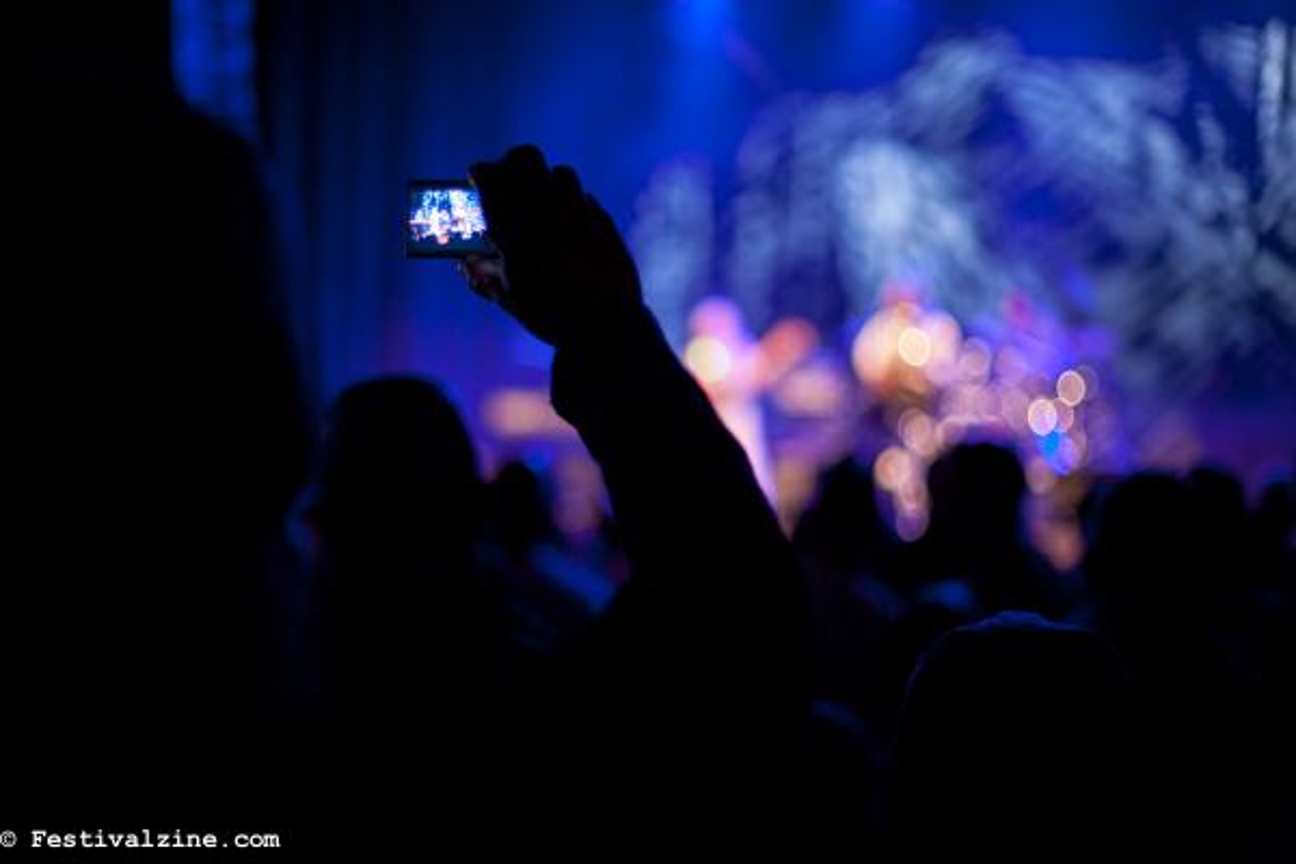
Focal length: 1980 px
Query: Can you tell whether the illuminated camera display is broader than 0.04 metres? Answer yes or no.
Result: yes
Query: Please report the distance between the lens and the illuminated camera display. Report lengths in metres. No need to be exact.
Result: 1.4 metres
